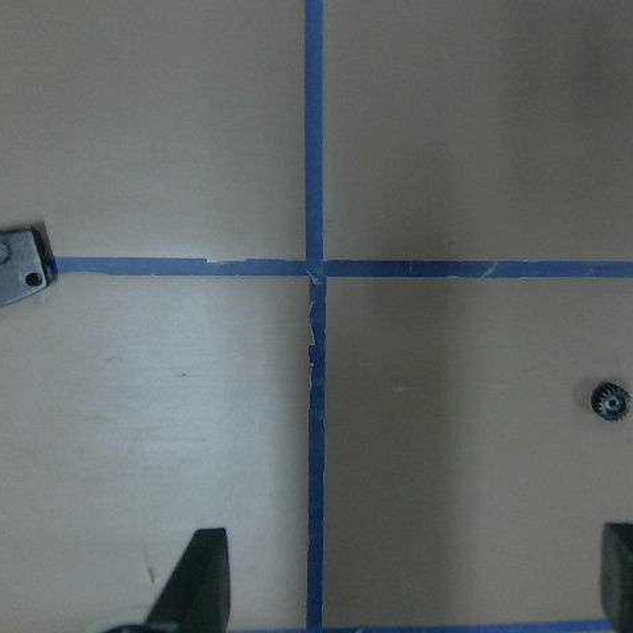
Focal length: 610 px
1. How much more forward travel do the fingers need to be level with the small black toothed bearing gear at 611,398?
21.9 centimeters.
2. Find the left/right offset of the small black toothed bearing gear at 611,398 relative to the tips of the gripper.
Roughly 13.9 centimeters right for the small black toothed bearing gear at 611,398.
